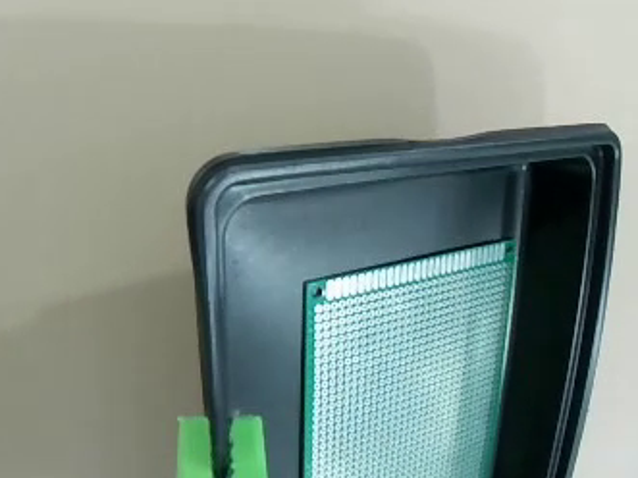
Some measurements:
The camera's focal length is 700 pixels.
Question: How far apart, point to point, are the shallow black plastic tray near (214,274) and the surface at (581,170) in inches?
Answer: 4.2 inches

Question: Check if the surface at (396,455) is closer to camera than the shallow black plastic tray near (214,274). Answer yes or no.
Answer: no

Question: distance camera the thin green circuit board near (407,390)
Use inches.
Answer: 7.5 inches

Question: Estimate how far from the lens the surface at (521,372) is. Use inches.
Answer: 8.0 inches

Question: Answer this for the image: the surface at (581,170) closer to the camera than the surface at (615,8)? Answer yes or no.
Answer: yes

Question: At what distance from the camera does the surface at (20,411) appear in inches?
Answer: 7.7 inches

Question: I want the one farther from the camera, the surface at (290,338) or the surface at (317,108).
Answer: the surface at (317,108)

